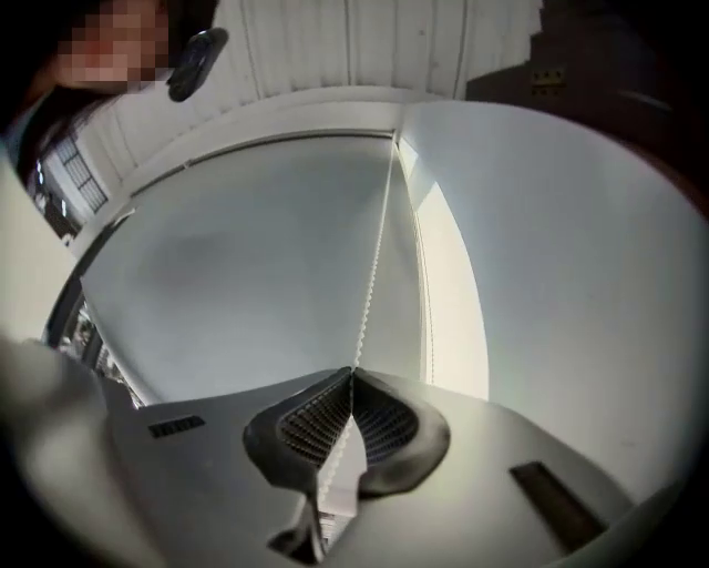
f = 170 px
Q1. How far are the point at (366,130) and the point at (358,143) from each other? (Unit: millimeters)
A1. 176 mm

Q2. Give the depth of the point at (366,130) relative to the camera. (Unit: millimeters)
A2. 823 mm

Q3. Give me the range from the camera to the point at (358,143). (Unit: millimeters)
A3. 781 mm

